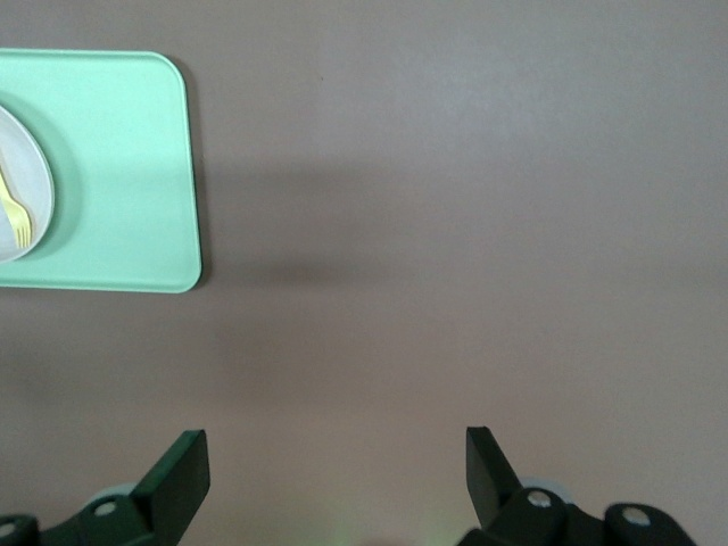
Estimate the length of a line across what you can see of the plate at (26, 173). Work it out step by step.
Actual size ~ 5.3 cm
Opposite edges: (7, 184), (51, 184)
Apparent size = 51 - 7 = 44 px
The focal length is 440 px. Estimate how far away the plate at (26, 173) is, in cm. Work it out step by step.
Depth = focal length * actual size / apparent size = 440 * 5.3 / 44 = 53.0 cm
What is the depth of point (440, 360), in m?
0.552
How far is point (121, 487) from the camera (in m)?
0.642
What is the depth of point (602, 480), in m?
0.596
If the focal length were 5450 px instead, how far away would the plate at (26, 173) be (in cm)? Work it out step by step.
Depth = focal length * actual size / apparent size = 5450 * 5.3 / 44 = 656.5 cm
